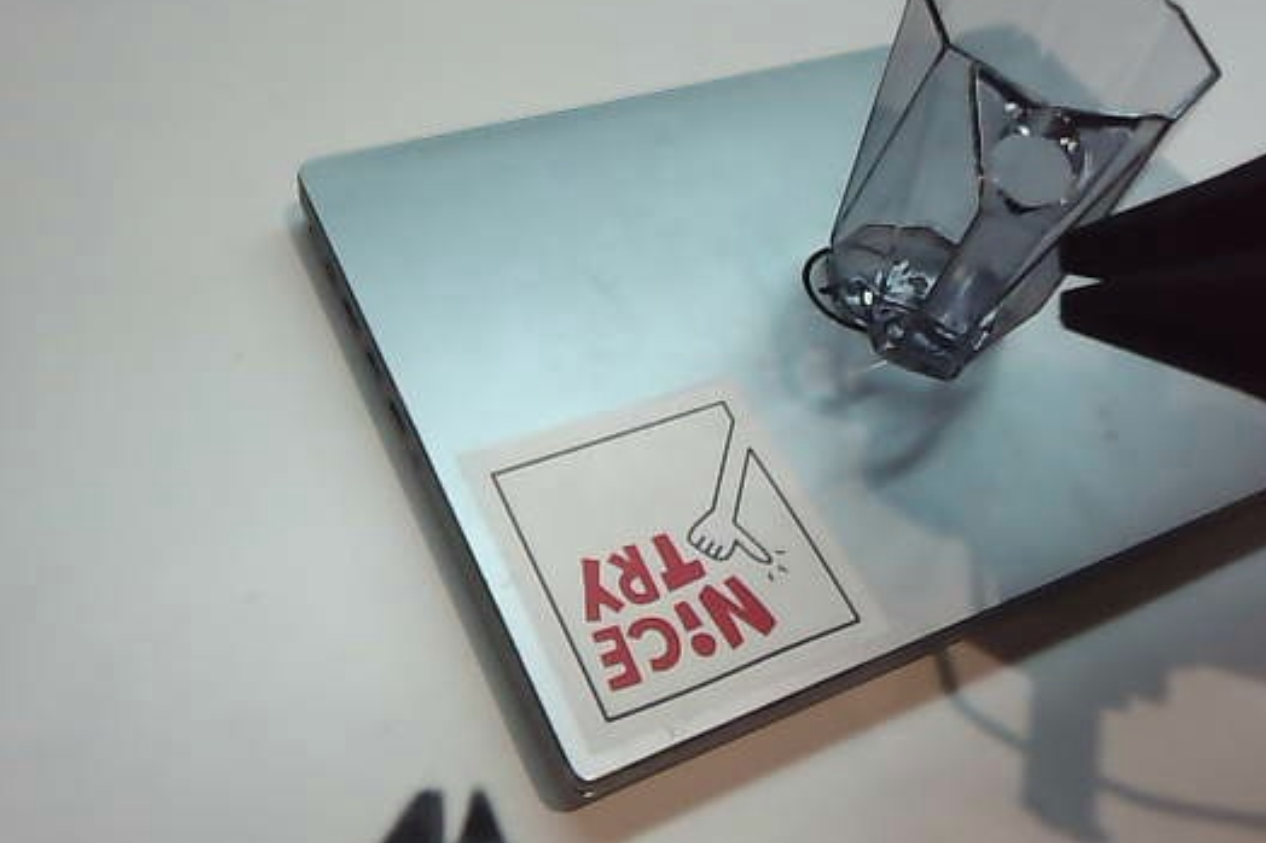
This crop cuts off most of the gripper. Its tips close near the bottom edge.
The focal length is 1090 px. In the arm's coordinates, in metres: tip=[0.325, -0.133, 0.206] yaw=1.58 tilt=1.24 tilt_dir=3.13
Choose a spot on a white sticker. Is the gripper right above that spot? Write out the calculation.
White sticker: pixel (672, 564)
Where the gripper would land: below the image
Error right in the image ≈ 0.050 m
Error up in the image ≈ 0.130 m
Image right, in the arm's axes = (cos(yaw), sin(yaw)) = (cos(1.58), sin(1.58)) = (-0.009, 1.000)
Image up, in the arm's axes = (-sin(yaw), cos(yaw)) = (-1.000, -0.009)
Move = error right * image right + error up * image up = 0.050 * (-0.009, 1.000) + 0.130 * (-1.000, -0.009) = (-0.130, 0.049) m
New position = tip + move = (0.325, -0.133) + (-0.130, 0.049) = (0.195, -0.084) m
Distance to move = sqrt((-0.130)^2 + 0.049^2) = 0.139 m
Lined up (within 0.02 m)? 0.139 >= 0.02, so no
